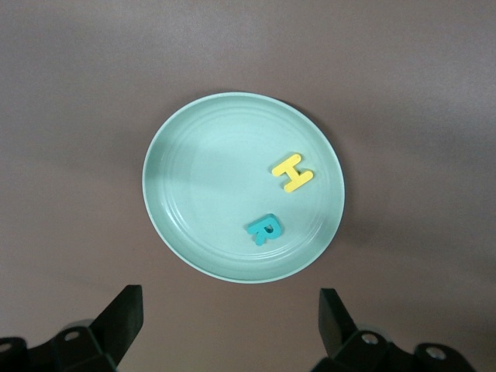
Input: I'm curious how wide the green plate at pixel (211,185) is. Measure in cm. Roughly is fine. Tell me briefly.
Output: The green plate at pixel (211,185): about 20 cm.
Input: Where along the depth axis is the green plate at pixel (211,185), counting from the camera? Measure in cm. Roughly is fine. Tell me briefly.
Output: About 32 cm.
